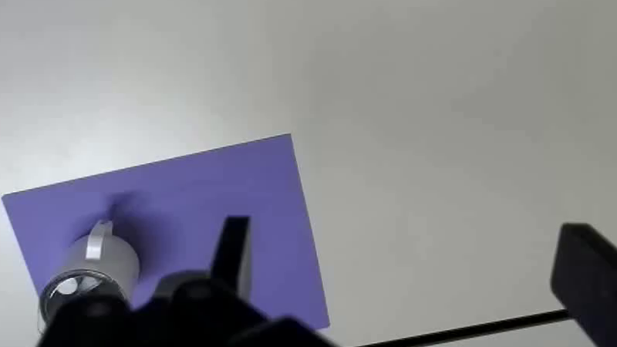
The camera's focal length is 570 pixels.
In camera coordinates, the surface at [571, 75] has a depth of 0.671 m.
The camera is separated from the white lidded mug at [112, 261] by 0.577 m.
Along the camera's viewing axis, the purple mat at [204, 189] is 0.643 m out.
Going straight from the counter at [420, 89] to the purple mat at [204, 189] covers 0.271 m.
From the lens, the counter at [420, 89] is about 0.649 m away.
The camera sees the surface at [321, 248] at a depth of 0.688 m.
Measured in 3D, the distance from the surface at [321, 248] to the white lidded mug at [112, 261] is 0.243 m.
